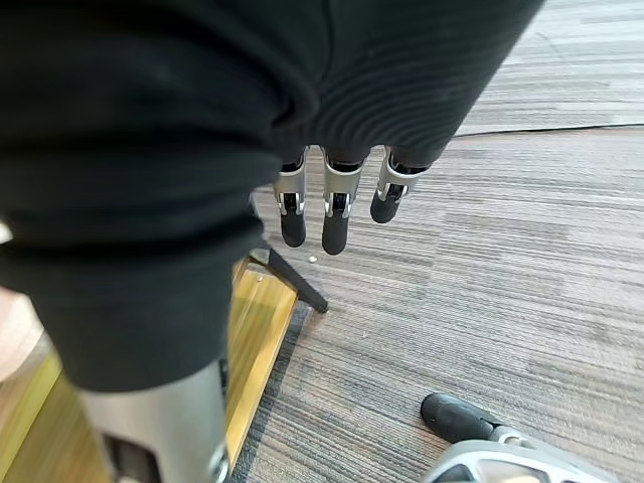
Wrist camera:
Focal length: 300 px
Q: Next, the distance between the point at <453, 302> and the point at <495, 261>.
A) 6.9 cm
B) 4.3 cm
C) 11.0 cm
A: C)
Q: Which would the camera see as farther away: the point at <357, 391> or the point at <381, 259>?
A) the point at <357, 391>
B) the point at <381, 259>
A: B)
Q: Which is farther from the spot the photo was taken from, the point at <394, 55> or the point at <495, 261>?
A) the point at <495, 261>
B) the point at <394, 55>
A: A)
Q: Depth of the point at <536, 339> from the viewer?
A) 102.4 cm
B) 48.1 cm
A: B)
Q: Camera-to-point at <400, 279> range?
A) 131.4 cm
B) 60.1 cm
C) 88.9 cm
D) 40.7 cm
A: B)
